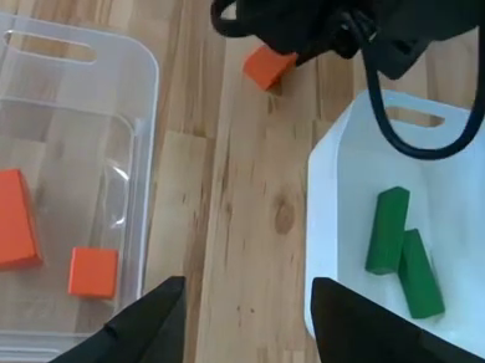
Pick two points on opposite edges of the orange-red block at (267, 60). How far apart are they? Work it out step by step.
Real size: about 3.1 cm
Endpoints: (257, 50), (281, 75)
Apparent size = sqrt((281 - 257)^2 + (75 - 50)^2) = 35 px
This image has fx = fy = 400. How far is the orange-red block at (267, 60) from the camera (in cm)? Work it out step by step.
Distance from the camera = focal length * real size / apparent size = 400 * 3.1 / 35 = 35.4 cm
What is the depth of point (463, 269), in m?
0.339
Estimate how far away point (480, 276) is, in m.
0.320
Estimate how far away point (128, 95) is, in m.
0.329
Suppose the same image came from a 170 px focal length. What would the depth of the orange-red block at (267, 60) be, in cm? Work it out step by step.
Distance from the camera = focal length * real size / apparent size = 170 * 3.1 / 35 = 15.1 cm
